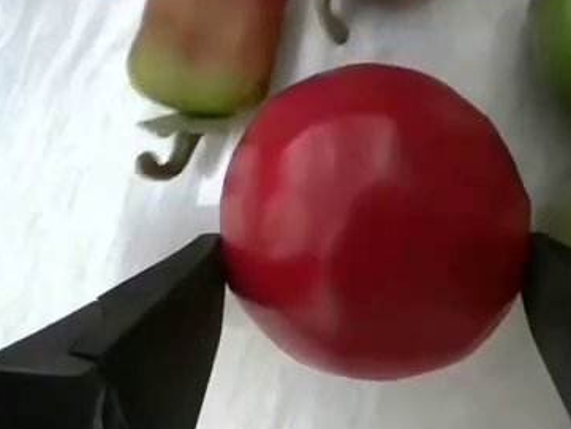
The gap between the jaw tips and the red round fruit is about 26 mm.
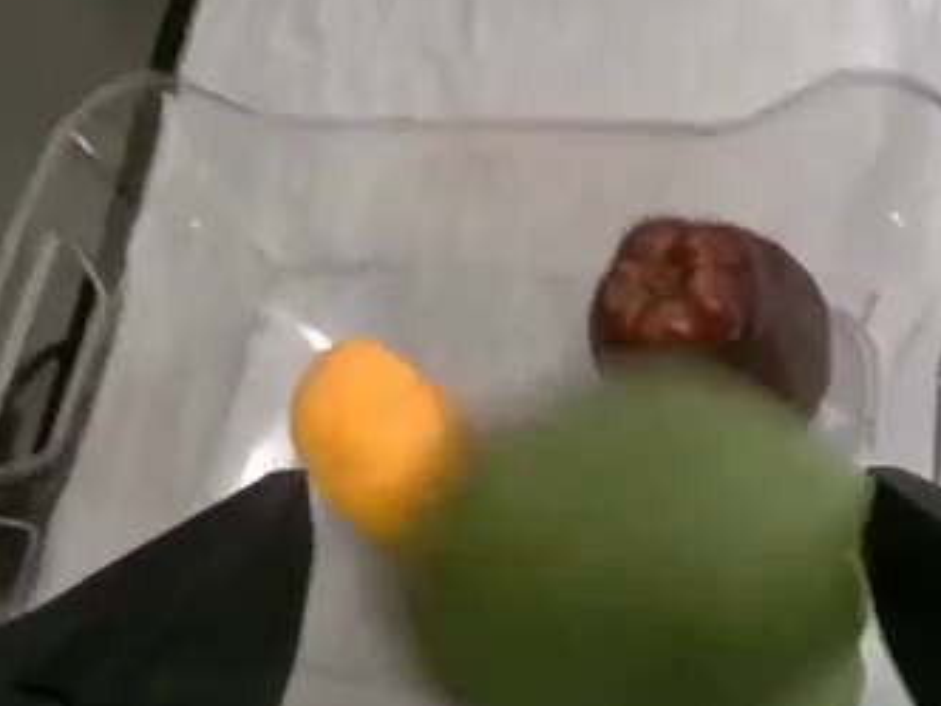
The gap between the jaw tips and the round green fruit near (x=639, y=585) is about 9 mm.
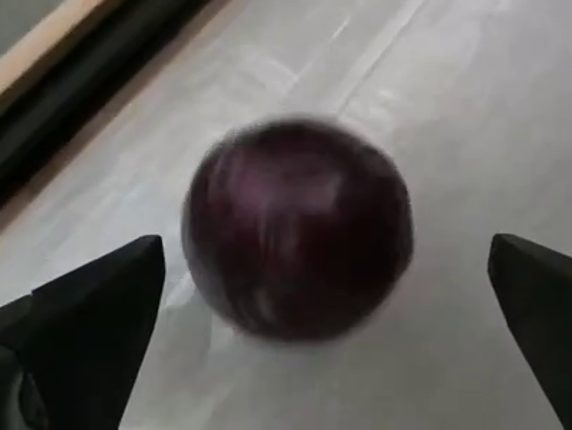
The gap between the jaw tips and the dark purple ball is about 12 mm.
